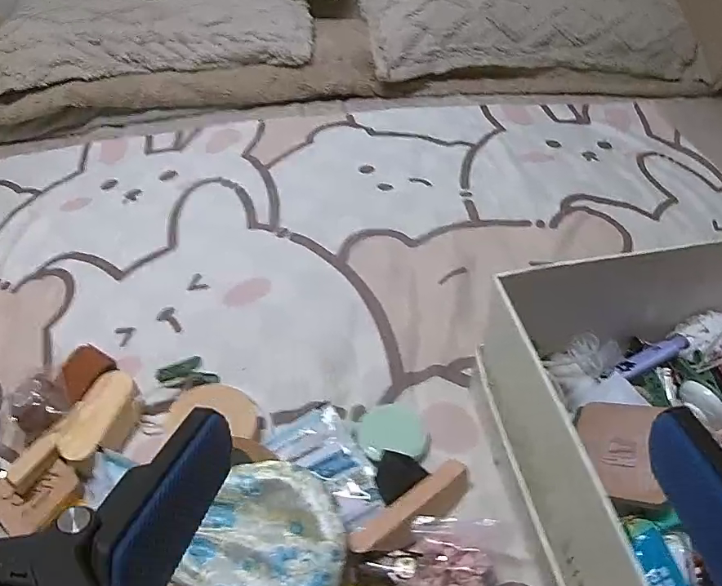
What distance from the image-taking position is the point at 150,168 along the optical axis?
62.4cm

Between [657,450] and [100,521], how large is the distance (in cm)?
11.8

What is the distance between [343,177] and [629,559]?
51.0cm

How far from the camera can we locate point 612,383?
321 millimetres

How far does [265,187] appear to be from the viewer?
22.78 inches

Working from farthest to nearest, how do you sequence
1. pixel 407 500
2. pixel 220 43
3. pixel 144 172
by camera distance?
1. pixel 220 43
2. pixel 144 172
3. pixel 407 500

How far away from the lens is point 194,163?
623 mm

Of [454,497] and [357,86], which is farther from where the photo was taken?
[357,86]

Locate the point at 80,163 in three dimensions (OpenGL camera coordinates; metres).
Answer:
(-0.420, 0.180, -0.640)

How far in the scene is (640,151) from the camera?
2.102 ft

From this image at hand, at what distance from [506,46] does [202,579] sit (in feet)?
2.781

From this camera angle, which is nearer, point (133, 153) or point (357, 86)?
point (133, 153)

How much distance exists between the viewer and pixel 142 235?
1.720 feet

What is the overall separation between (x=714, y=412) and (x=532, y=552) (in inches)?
6.61

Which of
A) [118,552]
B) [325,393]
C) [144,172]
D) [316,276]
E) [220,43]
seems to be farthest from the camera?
[220,43]

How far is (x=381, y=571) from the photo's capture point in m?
0.269

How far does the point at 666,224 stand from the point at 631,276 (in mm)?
265

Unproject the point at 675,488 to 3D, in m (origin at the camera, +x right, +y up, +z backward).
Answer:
(0.067, -0.044, -0.088)

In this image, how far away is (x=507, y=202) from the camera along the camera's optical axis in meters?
0.553

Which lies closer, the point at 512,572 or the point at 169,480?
the point at 169,480

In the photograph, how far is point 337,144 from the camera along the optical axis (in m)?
0.650

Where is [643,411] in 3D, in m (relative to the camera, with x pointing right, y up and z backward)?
(0.174, -0.077, -0.273)

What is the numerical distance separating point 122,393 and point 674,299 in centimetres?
44.2
